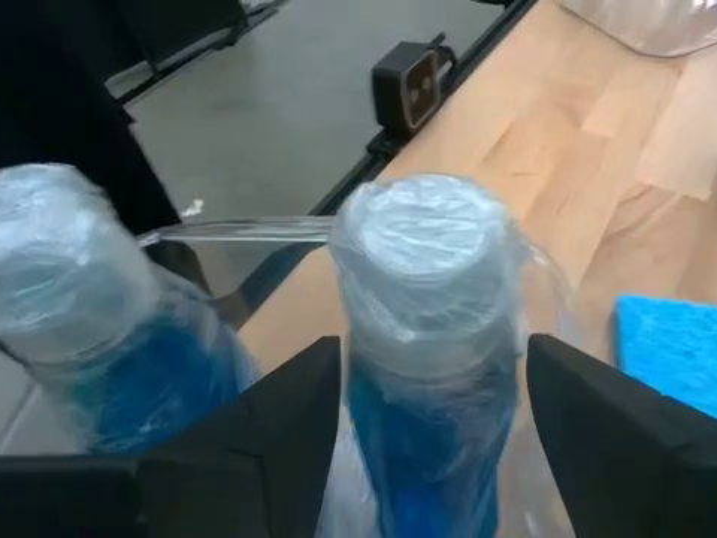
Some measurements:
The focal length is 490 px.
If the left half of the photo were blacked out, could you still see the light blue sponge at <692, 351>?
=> Yes.
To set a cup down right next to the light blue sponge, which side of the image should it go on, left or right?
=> Right.
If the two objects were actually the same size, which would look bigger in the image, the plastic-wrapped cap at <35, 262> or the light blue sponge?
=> The plastic-wrapped cap.
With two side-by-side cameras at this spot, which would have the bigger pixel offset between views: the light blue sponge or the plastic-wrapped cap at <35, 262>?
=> The plastic-wrapped cap.
